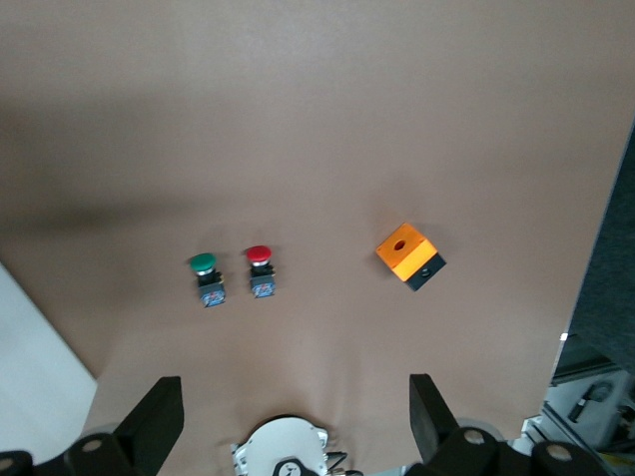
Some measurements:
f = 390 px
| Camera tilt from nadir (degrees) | 28 |
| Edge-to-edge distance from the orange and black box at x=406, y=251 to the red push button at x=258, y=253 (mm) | 178 |
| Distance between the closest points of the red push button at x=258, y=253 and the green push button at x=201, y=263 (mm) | 45 |
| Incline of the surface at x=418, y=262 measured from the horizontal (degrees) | 2 |
